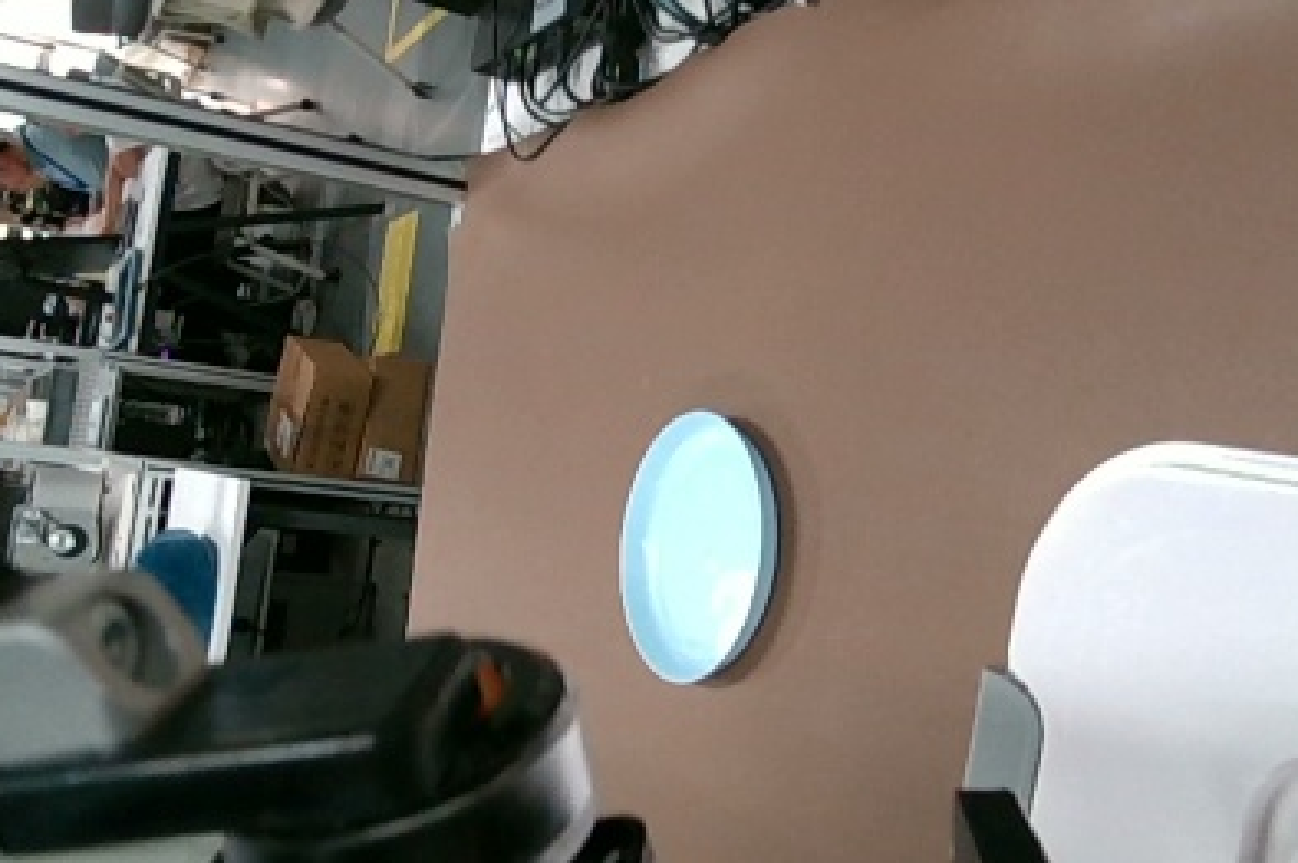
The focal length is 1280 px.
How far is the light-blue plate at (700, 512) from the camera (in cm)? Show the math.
True size: about 18.1 cm
Edge pixels: (698, 413), (698, 680)
Size in the image = 680 - 413 = 267 px
Depth = focal length * true size / size in the image = 1280 * 18.1 / 267 = 86.8 cm
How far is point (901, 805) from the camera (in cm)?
68.6
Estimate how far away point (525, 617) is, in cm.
112.6
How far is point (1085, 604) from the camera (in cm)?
40.1
